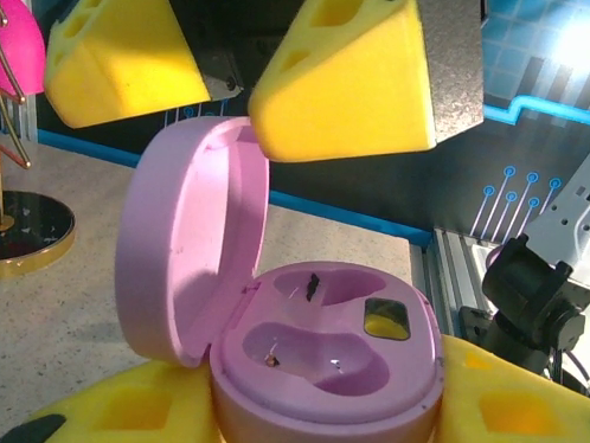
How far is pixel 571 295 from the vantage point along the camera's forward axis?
15.19 inches

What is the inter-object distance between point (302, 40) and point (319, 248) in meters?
0.551

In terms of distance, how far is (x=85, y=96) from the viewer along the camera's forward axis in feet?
0.485

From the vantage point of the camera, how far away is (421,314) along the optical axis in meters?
0.089

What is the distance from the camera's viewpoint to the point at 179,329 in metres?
0.081

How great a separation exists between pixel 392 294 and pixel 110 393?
0.054 metres

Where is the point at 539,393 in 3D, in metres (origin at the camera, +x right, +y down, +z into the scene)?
(0.039, 0.027, 0.072)

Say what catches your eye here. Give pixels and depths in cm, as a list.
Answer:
- purple charging case (321, 391): 7.4 cm

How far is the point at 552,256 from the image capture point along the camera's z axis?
38.5 centimetres

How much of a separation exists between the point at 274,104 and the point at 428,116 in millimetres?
32

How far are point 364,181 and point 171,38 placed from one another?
23.60 inches

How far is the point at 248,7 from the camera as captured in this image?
17.4cm

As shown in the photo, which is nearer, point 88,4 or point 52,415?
point 52,415

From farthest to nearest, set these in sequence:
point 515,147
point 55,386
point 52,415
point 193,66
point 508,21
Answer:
point 515,147 → point 508,21 → point 55,386 → point 193,66 → point 52,415

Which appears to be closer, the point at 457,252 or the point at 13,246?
the point at 13,246

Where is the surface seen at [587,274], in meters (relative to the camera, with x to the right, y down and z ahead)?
(0.251, 0.045, 0.382)

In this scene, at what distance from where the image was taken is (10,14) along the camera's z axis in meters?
0.488

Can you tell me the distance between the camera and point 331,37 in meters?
0.086
